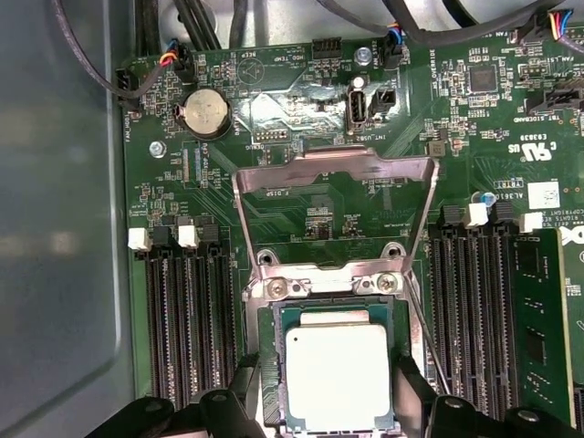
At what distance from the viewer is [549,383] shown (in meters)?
0.131

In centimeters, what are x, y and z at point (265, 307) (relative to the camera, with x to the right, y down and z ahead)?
(-1.1, 3.5, 15.8)

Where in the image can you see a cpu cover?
(365,160)

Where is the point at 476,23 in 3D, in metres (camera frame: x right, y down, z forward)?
(0.083, -0.090, 0.159)

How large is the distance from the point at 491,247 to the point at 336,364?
8.1cm

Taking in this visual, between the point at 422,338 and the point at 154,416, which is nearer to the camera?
the point at 154,416

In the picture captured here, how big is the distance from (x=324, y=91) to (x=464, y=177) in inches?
2.83

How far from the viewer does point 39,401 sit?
109 mm

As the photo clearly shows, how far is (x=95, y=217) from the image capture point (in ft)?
0.476

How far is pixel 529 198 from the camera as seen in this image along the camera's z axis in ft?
0.510

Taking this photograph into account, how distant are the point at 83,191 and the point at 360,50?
5.09 inches

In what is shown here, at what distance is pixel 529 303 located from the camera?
0.457ft

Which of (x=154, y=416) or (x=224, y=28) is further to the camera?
(x=224, y=28)

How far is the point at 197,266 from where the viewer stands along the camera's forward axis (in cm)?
15.7

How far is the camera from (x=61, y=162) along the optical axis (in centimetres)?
12.7

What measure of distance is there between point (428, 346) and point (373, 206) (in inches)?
2.48

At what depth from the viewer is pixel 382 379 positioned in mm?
147
